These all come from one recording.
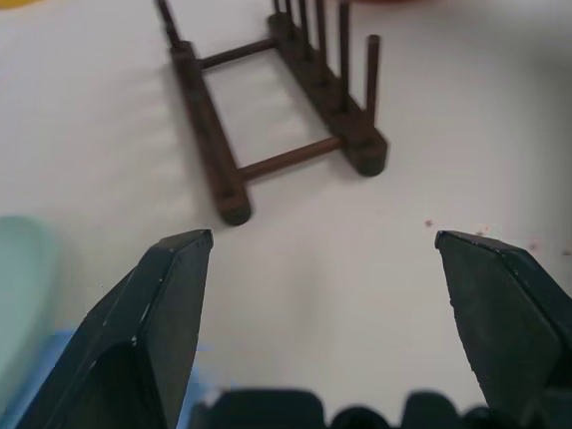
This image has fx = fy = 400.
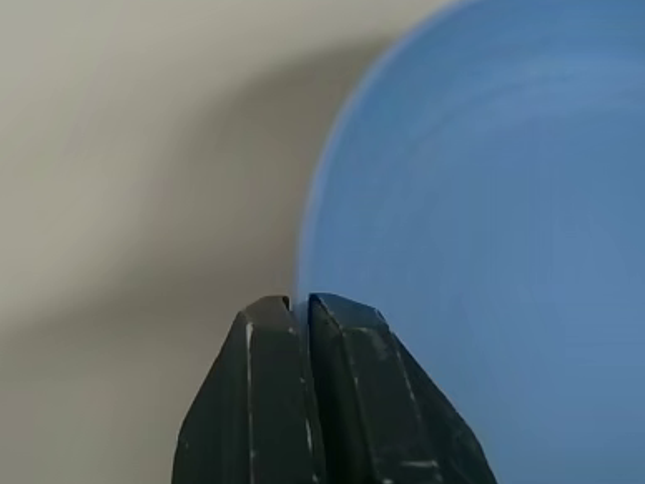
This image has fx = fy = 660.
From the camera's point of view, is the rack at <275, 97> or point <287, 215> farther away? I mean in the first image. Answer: The rack at <275, 97>, it's more distant.
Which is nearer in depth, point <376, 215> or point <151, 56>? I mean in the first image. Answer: Point <376, 215> is nearer.
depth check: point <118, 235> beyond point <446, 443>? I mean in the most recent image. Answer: Yep
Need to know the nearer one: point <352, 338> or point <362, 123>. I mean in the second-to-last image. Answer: Point <352, 338> is closer to the camera.
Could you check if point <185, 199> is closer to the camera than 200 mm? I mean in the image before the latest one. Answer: Nope
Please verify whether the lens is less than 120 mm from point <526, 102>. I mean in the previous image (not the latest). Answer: Nope
